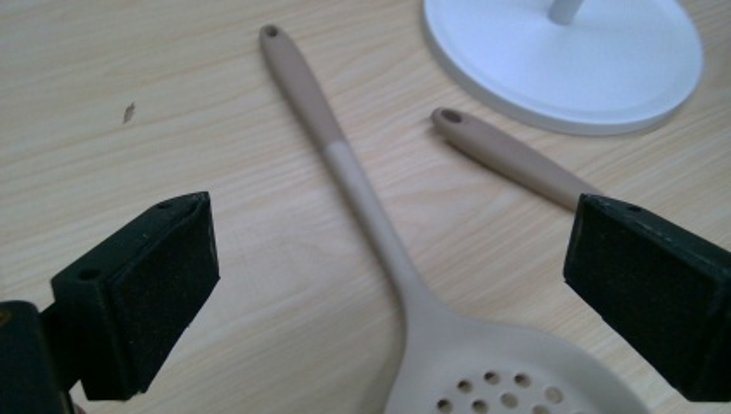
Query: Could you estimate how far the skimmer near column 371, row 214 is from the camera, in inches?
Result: 7.7 in
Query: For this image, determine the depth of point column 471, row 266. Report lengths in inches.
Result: 8.0 in
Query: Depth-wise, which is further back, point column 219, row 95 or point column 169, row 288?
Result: point column 219, row 95
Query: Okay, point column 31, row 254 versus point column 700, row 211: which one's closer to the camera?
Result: point column 31, row 254
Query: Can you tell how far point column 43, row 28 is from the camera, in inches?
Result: 10.5 in
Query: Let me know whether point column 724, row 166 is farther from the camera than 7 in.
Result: yes
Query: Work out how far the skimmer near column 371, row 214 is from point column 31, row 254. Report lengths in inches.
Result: 7.0 in
